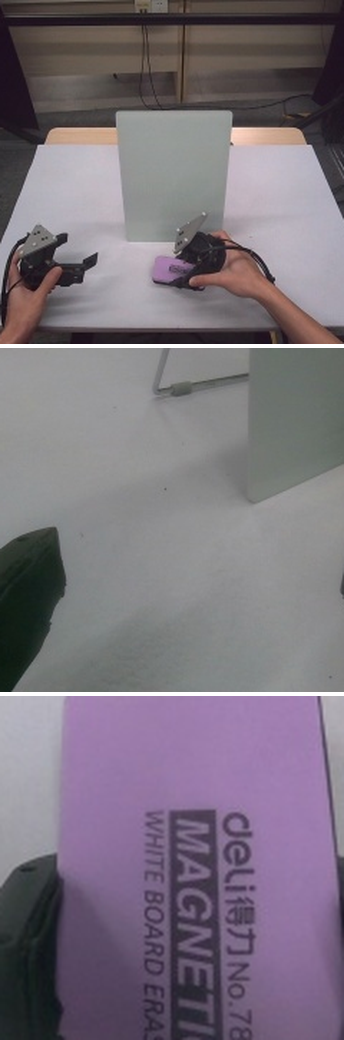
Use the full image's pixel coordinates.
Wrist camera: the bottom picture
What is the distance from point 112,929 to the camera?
0.079 metres

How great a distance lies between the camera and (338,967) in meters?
0.076

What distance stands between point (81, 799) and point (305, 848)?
0.121 ft

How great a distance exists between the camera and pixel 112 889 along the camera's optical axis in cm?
8.0

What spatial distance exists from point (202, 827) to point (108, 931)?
0.073 ft

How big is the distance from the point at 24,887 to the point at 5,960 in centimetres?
1.7

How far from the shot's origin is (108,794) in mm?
85

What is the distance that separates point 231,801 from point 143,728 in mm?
20

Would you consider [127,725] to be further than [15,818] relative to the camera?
No

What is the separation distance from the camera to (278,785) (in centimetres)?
8.3

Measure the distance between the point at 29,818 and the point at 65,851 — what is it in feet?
0.153

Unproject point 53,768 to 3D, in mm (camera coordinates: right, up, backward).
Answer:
(-30, 25, -129)

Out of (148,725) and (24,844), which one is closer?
(148,725)

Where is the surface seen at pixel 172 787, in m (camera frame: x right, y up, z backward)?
(0.000, 0.013, -0.084)

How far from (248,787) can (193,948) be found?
0.027 meters

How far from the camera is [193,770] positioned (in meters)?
0.085

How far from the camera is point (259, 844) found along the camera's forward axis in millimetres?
81

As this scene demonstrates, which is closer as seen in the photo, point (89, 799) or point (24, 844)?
point (89, 799)

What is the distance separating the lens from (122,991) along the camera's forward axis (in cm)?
7.6

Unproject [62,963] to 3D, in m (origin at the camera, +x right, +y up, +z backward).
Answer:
(-0.017, -0.015, -0.078)

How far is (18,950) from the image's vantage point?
0.067 meters
